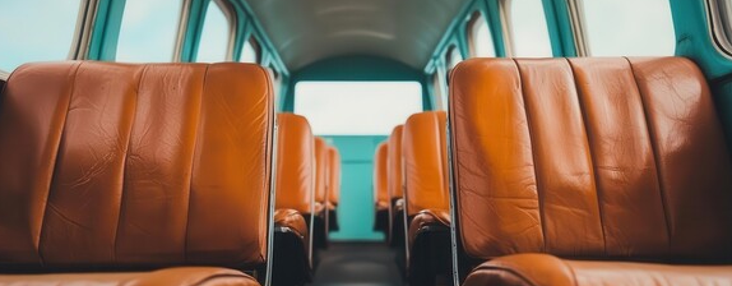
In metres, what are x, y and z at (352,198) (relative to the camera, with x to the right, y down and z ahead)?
(-0.19, 0.80, 5.69)

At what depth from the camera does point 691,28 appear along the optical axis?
1.48 meters

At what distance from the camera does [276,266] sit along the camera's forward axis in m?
1.68

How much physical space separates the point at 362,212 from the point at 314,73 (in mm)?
2126

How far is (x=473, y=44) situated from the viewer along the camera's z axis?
403 centimetres

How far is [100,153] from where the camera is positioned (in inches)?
46.2

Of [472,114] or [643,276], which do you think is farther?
[472,114]

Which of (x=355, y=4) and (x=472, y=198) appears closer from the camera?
(x=472, y=198)

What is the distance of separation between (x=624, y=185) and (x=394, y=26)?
3.96 meters

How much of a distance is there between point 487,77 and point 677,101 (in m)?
0.58

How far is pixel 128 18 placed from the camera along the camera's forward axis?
2.24 m

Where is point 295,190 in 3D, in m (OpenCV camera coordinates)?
(-0.43, 0.29, 2.38)

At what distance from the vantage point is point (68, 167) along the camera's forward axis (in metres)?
1.15

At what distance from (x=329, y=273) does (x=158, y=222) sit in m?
2.44

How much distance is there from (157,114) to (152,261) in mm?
446

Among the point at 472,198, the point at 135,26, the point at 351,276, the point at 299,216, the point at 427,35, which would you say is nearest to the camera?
the point at 472,198

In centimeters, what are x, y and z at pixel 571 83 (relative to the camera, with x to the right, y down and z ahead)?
(66, -19, 128)

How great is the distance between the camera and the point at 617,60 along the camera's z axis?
1.33 m

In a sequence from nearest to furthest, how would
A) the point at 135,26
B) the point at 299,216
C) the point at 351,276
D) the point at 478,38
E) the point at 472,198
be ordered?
the point at 472,198 < the point at 299,216 < the point at 135,26 < the point at 351,276 < the point at 478,38

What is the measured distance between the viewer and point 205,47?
3.23 metres

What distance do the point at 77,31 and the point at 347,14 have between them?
295 centimetres

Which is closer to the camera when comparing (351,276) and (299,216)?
(299,216)

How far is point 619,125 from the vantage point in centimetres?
122
